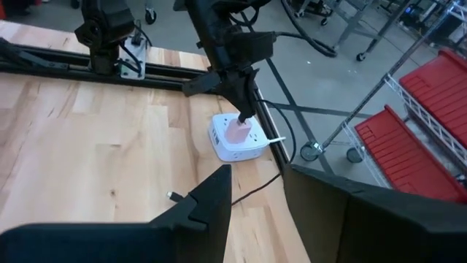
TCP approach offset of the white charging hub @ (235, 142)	33.2 cm
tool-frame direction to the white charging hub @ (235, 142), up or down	down
